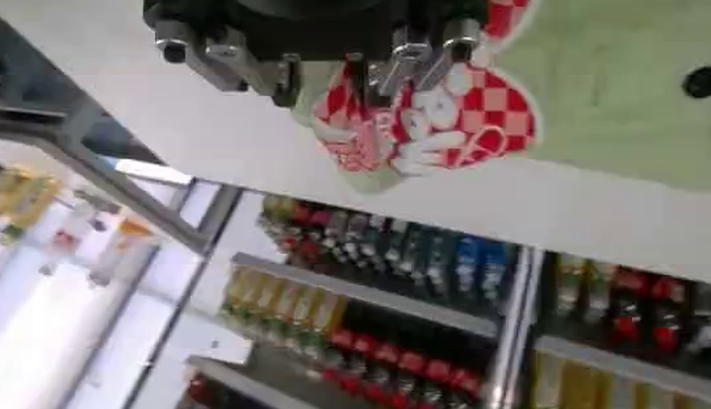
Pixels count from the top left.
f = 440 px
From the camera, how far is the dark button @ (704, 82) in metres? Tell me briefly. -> Depth: 0.23 meters.
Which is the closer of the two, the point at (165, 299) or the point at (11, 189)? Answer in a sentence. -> The point at (11, 189) is closest.
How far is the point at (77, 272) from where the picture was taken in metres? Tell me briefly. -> Approximately 2.65 meters.
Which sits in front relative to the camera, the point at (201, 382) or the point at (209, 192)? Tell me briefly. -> Closer: the point at (201, 382)
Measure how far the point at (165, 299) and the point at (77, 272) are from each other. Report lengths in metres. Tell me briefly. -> ~0.74 meters
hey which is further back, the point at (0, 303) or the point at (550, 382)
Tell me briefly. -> The point at (0, 303), I'd say.
